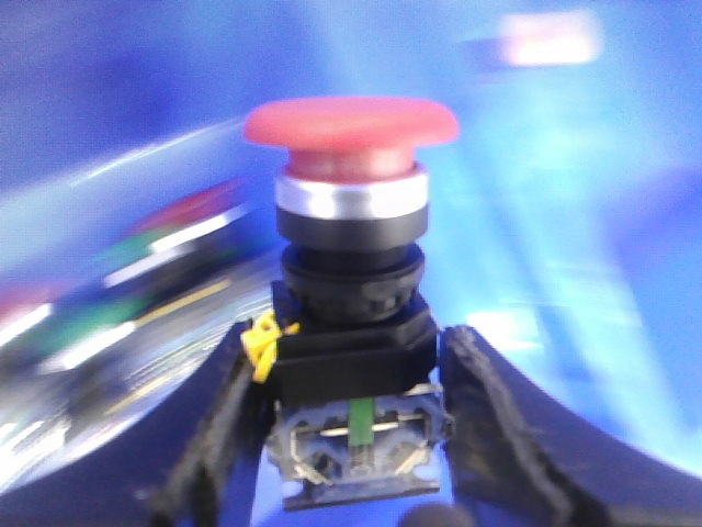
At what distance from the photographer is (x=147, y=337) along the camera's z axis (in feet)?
0.865

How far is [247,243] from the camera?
0.933 feet

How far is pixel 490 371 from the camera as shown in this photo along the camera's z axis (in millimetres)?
91

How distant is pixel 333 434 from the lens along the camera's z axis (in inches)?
4.22

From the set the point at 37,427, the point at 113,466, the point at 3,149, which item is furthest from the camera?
the point at 3,149

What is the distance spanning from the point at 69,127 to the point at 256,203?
4.14 inches

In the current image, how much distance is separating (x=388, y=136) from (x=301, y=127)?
0.049 ft

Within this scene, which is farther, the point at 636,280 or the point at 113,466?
the point at 636,280

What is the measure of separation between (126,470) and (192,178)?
24.3cm

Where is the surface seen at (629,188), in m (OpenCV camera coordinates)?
(0.256, -0.047, 0.501)

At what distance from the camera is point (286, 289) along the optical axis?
4.43 inches

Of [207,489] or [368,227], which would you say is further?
[368,227]

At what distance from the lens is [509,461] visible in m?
0.077

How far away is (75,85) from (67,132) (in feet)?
0.083

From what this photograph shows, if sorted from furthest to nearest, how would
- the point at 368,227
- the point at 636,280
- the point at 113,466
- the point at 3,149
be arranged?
the point at 636,280, the point at 3,149, the point at 368,227, the point at 113,466

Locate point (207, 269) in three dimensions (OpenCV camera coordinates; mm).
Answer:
(-74, 15, 275)

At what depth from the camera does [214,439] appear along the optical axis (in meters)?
0.075

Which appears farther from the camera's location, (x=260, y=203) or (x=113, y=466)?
(x=260, y=203)

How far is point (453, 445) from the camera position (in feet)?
0.340

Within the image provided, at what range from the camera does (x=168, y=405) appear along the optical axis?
3.17 inches

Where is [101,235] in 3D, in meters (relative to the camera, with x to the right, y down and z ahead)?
(-0.130, -0.002, 0.282)

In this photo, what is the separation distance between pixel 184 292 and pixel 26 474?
10.0cm

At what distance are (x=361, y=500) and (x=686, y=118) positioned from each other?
543mm
